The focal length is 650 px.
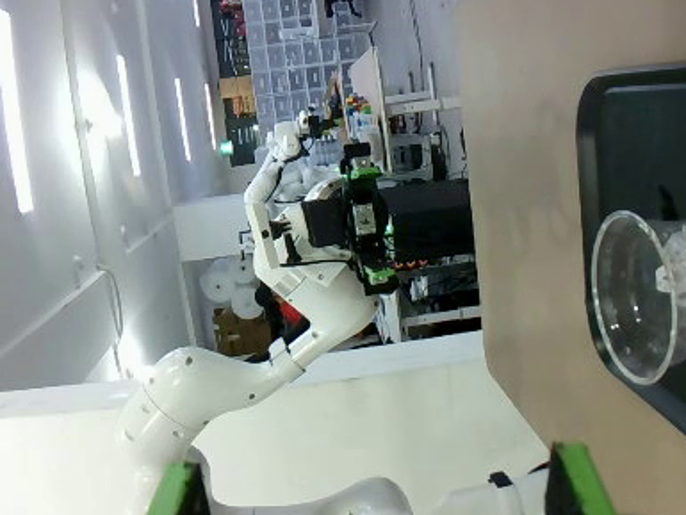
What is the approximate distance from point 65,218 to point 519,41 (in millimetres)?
3514

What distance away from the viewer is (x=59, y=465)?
1928 millimetres

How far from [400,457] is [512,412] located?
0.403 m

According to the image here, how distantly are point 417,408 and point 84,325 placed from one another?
8.448 ft

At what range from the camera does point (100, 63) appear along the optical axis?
435.5cm

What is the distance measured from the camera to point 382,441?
199.8 centimetres

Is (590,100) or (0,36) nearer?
(590,100)

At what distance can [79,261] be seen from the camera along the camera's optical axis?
3.805 meters

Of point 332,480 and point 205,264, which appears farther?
point 205,264

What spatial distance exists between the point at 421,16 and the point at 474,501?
4.199m

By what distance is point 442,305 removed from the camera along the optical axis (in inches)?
138.46

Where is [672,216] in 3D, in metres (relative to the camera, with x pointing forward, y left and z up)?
(0.434, -0.247, 0.031)

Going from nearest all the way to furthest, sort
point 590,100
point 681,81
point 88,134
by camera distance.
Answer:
point 681,81 < point 590,100 < point 88,134

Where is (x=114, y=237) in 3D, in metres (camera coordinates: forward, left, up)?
(4.472, 1.675, 0.147)

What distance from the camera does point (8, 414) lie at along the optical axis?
194.8 centimetres

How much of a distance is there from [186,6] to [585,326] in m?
6.561

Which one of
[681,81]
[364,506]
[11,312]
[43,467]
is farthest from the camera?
[11,312]

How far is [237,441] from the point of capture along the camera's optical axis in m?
1.971

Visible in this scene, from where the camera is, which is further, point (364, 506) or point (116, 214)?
point (116, 214)

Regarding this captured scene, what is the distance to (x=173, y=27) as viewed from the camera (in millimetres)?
5942

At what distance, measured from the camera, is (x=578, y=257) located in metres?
0.621

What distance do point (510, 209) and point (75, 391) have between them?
1883 mm

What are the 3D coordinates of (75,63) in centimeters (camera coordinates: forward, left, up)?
(388.8, 179.1, 131.4)
